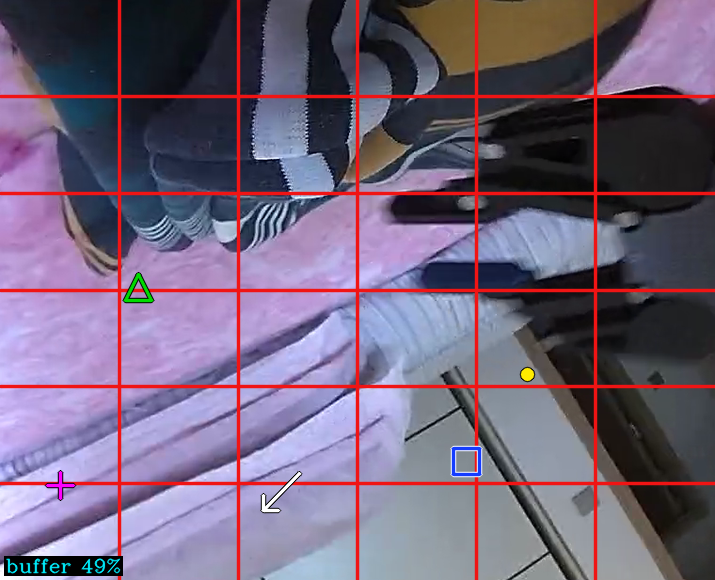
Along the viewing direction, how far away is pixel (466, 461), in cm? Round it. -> approximately 232 cm
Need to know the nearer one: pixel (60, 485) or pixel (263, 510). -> pixel (60, 485)
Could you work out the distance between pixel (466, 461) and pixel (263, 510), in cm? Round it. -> approximately 160 cm
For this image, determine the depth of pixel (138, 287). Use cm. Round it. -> approximately 52 cm
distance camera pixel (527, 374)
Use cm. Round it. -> approximately 241 cm
